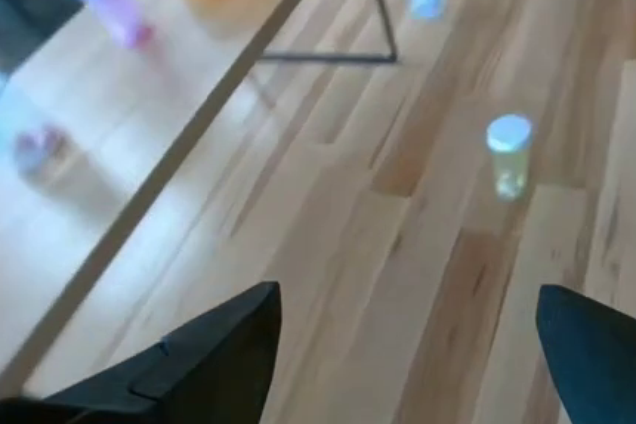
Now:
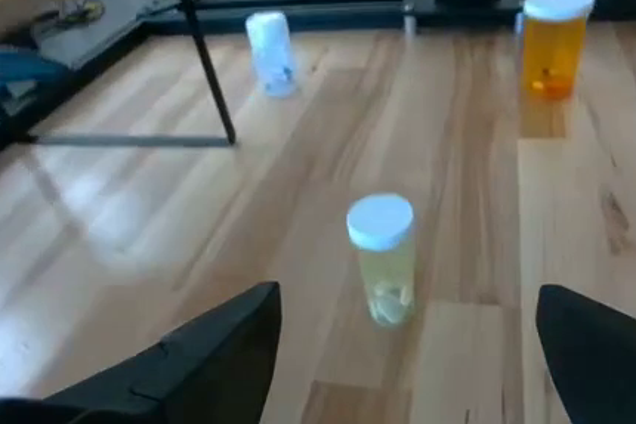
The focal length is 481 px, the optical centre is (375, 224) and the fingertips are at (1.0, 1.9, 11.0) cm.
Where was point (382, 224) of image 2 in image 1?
[509, 135]
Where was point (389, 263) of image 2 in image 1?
[512, 160]
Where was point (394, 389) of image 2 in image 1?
[508, 236]
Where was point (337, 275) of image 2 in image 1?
[475, 164]
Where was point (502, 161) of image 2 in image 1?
[608, 79]
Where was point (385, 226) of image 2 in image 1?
[511, 137]
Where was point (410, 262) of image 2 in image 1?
[526, 159]
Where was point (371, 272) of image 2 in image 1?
[500, 164]
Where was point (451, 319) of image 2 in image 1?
[551, 197]
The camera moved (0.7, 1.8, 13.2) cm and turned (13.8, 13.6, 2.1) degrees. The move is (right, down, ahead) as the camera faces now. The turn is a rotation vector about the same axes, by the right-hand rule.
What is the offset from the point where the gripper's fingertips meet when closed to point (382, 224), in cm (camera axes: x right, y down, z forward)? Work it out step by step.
Match in image 1: (509, 135)
Lens distortion: small
Corrected for the turn = (509, 135) rotated by (-13.8, -13.6, -2.1) degrees = (389, 251)
Parallax in y = 251 - 224 = 27 px
Pixels from centre = 251 - 224 = 27 px
Depth = (focal length * move down - pixels from centre * move ahead) / parallax = (481 * 1.8 - 27 * 13.2) / 27 = (865.8 - 356.4) / 27 = 509.4 / 27 = 18.9 cm
Right of the camera = (x - centre x) * depth / focal length = (382 - 375) * 18.9 / 481 = 0.3 cm
Down from the camera = (y - centre y) * depth / focal length = (224 - 224) * 18.9 / 481 = 0.0 cm
Offset = (right, down, depth) - fingertips = (0.3, 0.0, 18.9) - (1.0, 1.9, 11.0) = (-0.7, -1.9, 7.9) cm
If I closed now, would that point be between the fingertips? no
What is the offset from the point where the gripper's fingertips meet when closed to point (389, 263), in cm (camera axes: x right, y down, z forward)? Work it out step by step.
Match in image 1: (512, 160)
Lens distortion: small, but the parallax is too slight for a reliable depth
Depth by eye: about 19.5 cm
Right of the camera = (x - centre x) * depth / focal length = (389 - 375) * 19.5 / 481 = 0.6 cm
Down from the camera = (y - centre y) * depth / focal length = (263 - 224) * 19.5 / 481 = 1.6 cm
Offset = (right, down, depth) - fingertips = (0.6, 1.6, 19.5) - (1.0, 1.9, 11.0) = (-0.4, -0.3, 8.5) cm
If I closed now, would that point be between the fingertips? no
